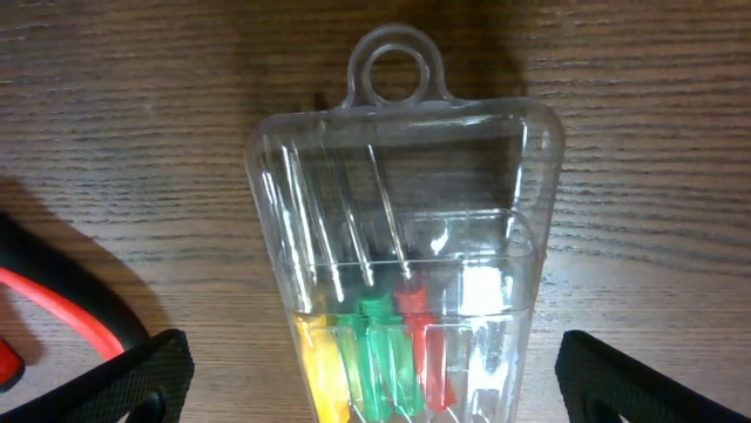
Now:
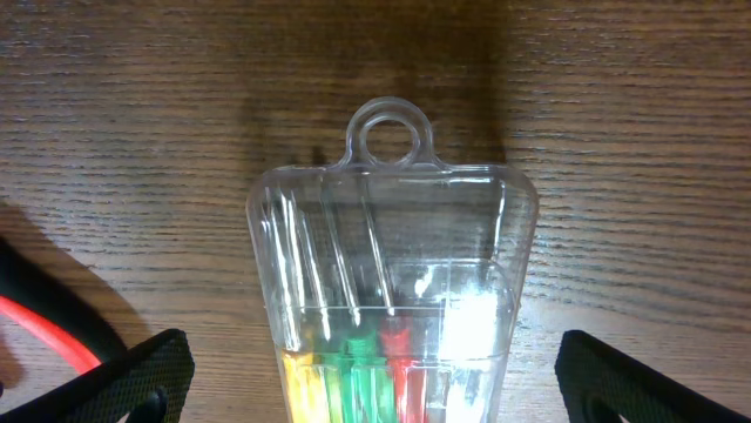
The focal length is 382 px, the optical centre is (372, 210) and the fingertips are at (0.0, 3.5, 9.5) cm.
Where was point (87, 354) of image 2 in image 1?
[102, 329]
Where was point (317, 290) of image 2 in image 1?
[325, 246]
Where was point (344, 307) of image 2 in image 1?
[355, 263]
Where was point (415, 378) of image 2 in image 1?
[435, 338]
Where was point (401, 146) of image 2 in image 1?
[411, 86]
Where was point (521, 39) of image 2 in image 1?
out of view
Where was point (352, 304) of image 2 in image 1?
[363, 260]
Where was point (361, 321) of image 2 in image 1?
[374, 279]
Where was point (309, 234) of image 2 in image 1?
[314, 188]
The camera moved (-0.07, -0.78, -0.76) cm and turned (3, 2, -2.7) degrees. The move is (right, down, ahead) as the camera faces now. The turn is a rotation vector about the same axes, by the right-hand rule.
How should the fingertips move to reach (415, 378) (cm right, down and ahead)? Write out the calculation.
Same point in image 1: (435, 338)
Lens distortion: small
With the camera's turn undone = (435, 338) rotated by (-3, -2, 2.7) degrees = (416, 363)
Shift in y = 363 - 378 = -15 px
Pixels from centre = 363 - 210 = 153 px
Depth = (focal length × move down - pixels from centre × move ahead) / shift = (382 × (-0.78) - 153 × (-0.76)) / (-15) = (-297.96 - (-116.28)) / (-15) = -181.68 / (-15) = 12.1 cm
Right of the camera = (x - centre x) × depth / focal length = (415 - 372) × 12.1 / 382 = 1.4 cm
Down from the camera = (y - centre y) × depth / focal length = (378 - 210) × 12.1 / 382 = 5.3 cm
From the fingertips = (right, down, depth) - fingertips = (1.4, 5.3, 12.1) - (0.0, 3.5, 9.5) = (1.4, 1.8, 2.6) cm
Would the fingertips close on that exact spot? no
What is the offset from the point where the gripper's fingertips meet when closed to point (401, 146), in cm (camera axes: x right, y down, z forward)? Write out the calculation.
Same point in image 1: (411, 86)
Lens distortion: small
With the camera's turn undone = (411, 86) rotated by (-3, -2, 2.7) degrees = (402, 110)
Shift in y = 110 - 146 = -36 px
Pixels from centre = 110 - 210 = -100 px
Depth = (focal length × move down - pixels from centre × move ahead) / shift = (382 × (-0.78) - (-100) × (-0.76)) / (-36) = (-297.96 - 76) / (-36) = -373.96 / (-36) = 10.4 cm
Right of the camera = (x - centre x) × depth / focal length = (401 - 372) × 10.4 / 382 = 0.8 cm
Down from the camera = (y - centre y) × depth / focal length = (146 - 210) × 10.4 / 382 = -1.7 cm
From the fingertips = (right, down, depth) - fingertips = (0.8, -1.7, 10.4) - (0.0, 3.5, 9.5) = (0.8, -5.2, 0.9) cm
Would the fingertips close on that exact spot? no
